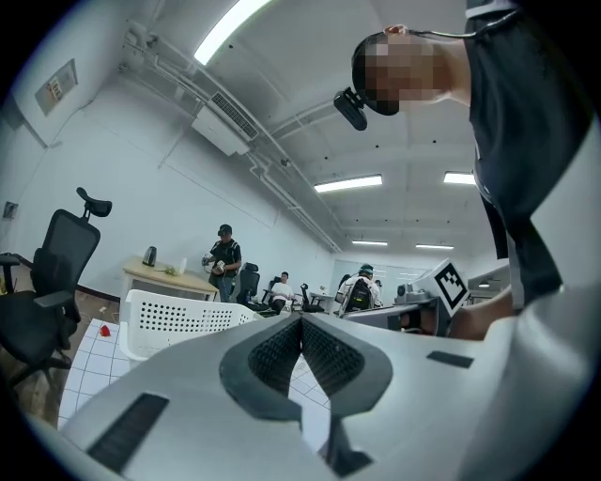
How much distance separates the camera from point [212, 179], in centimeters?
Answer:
226.6
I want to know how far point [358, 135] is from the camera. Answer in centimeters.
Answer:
211.8
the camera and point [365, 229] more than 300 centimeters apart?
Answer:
yes
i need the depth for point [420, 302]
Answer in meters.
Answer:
0.151
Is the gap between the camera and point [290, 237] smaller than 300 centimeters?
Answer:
no
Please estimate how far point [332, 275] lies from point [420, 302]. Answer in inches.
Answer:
240.3
